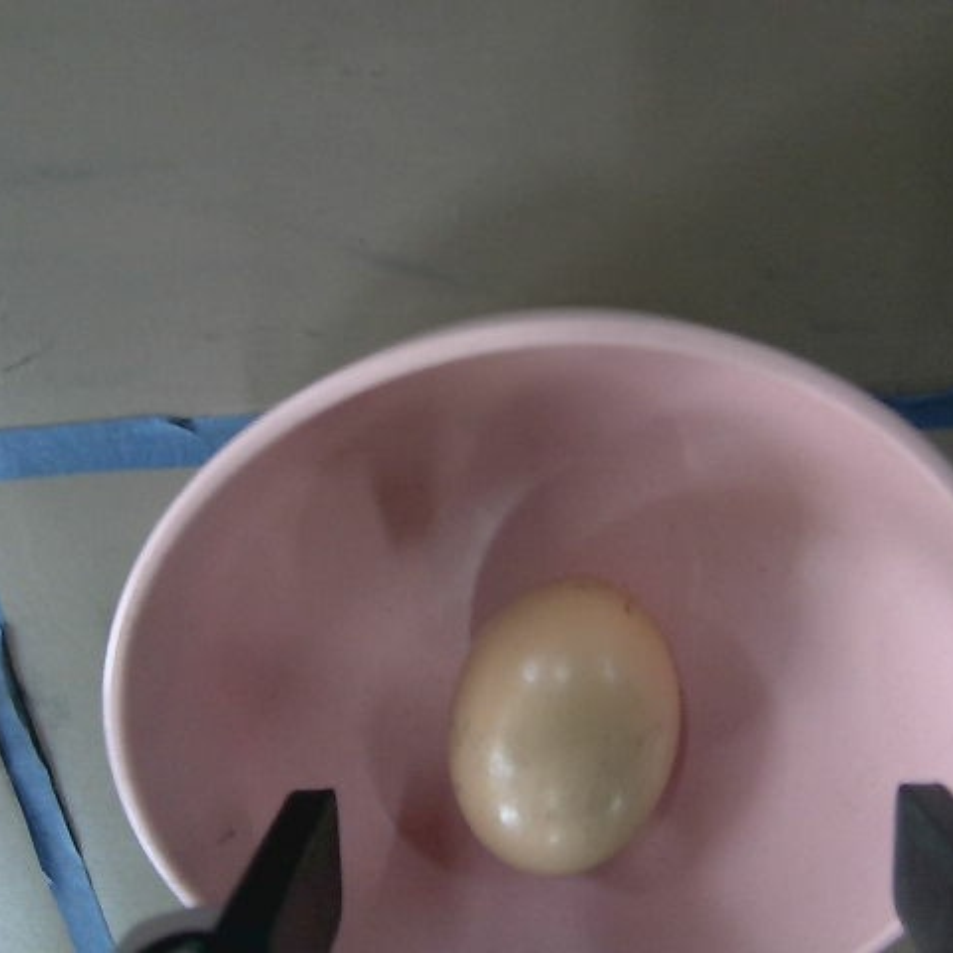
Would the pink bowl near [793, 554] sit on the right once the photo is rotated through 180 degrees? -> No
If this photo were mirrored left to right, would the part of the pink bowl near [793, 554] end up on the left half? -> Yes
